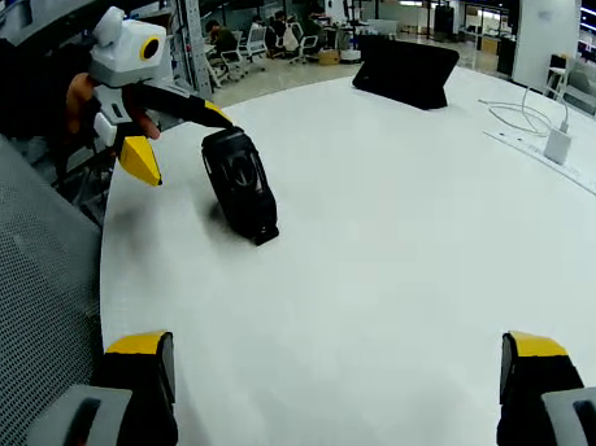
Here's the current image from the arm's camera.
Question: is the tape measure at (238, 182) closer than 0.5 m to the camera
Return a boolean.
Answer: true

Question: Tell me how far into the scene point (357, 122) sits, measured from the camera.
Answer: 42.8 cm

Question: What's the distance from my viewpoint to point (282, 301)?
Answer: 19.9 cm

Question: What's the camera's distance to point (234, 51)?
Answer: 376.3 cm

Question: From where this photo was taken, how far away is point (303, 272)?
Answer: 21.7 cm

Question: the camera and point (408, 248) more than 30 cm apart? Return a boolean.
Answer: false

